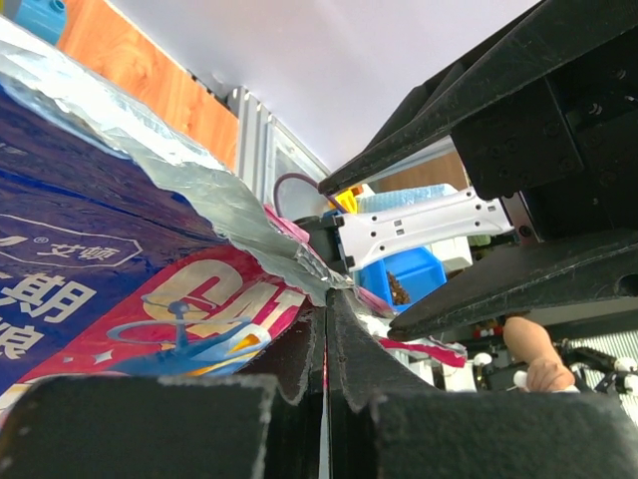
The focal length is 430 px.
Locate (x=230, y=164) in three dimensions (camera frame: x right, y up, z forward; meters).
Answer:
(-0.124, 0.106, 0.610)

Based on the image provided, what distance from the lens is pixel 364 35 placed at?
625mm

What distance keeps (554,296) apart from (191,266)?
0.388ft

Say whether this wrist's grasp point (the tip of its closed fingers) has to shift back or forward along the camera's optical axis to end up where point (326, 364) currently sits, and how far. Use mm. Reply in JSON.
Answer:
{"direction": "back", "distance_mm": 64}

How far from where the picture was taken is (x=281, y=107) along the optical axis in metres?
0.743

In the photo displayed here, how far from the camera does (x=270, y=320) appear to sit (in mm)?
169

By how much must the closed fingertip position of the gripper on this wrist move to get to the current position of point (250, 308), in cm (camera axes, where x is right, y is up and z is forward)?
(-2.7, -0.6, 0.8)

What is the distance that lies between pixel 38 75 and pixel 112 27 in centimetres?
50.2

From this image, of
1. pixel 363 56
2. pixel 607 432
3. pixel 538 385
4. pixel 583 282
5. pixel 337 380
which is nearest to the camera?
pixel 607 432

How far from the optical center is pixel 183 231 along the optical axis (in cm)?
11.4

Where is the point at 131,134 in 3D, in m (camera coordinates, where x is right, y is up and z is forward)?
(-0.036, 0.020, 0.084)

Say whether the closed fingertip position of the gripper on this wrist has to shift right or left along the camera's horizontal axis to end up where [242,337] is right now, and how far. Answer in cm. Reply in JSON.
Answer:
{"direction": "left", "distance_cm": 3.2}

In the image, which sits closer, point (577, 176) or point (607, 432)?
point (607, 432)

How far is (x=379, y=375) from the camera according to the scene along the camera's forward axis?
7.5cm

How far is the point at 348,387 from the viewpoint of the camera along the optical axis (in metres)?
0.068

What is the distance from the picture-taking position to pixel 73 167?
0.087 m

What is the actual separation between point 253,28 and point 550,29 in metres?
0.560

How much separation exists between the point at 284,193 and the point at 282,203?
0.022 metres

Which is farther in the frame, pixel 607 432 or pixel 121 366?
pixel 121 366

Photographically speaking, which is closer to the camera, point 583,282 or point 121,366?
point 583,282

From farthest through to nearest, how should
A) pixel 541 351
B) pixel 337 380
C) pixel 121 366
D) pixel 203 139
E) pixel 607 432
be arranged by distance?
pixel 541 351 → pixel 203 139 → pixel 121 366 → pixel 337 380 → pixel 607 432

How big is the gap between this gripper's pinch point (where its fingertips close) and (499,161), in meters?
0.087

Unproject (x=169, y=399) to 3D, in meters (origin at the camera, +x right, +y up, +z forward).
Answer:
(-0.011, -0.012, 0.033)

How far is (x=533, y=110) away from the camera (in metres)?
0.146

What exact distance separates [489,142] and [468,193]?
33.7 cm

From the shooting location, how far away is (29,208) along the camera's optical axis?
96 mm

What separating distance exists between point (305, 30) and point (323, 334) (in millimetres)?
607
